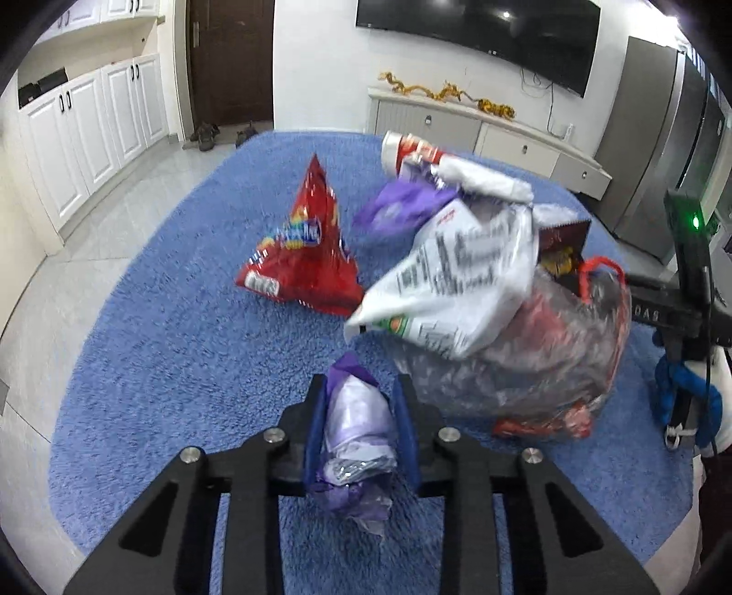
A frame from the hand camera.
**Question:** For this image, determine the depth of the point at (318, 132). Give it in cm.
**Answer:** Relative to the camera, the point at (318, 132) sits at a depth of 40.1 cm.

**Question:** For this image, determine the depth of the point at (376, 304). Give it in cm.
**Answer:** Relative to the camera, the point at (376, 304) sits at a depth of 13.6 cm.

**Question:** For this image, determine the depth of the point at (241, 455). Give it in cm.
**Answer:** Relative to the camera, the point at (241, 455) sits at a depth of 6.5 cm.

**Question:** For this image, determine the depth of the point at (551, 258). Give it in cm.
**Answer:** Relative to the camera, the point at (551, 258) sits at a depth of 20.0 cm.

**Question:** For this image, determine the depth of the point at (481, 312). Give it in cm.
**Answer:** Relative to the camera, the point at (481, 312) sits at a depth of 12.1 cm.

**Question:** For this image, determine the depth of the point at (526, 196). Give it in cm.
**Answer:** Relative to the camera, the point at (526, 196) sits at a depth of 21.5 cm.

